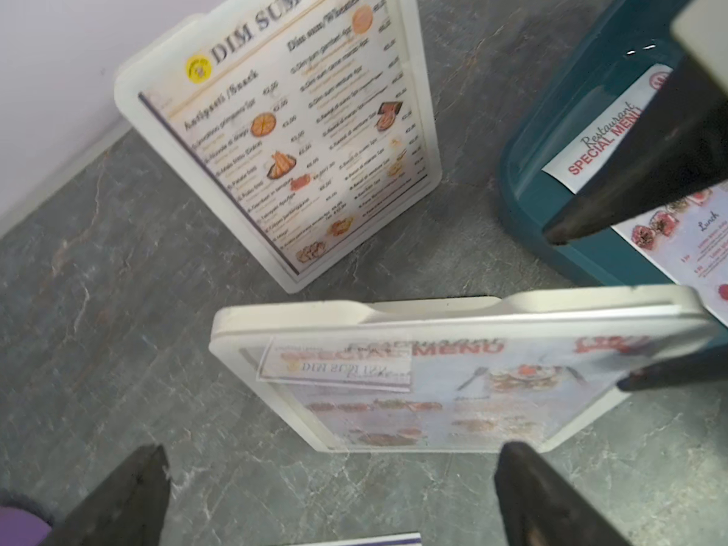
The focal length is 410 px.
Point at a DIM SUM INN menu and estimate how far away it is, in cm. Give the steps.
Location: (283, 95)
Opposite edges: (197, 191), (417, 25)
Size in pixels = sqrt((417 - 197)^2 + (191 - 25)^2) = 276 px
True size ≈ 16.6 cm
Distance from the camera = focal length * true size / size in pixels = 410 * 16.6 / 276 = 24.7 cm
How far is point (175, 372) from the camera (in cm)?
36.7
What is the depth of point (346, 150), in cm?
29.2
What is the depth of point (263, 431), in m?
0.338
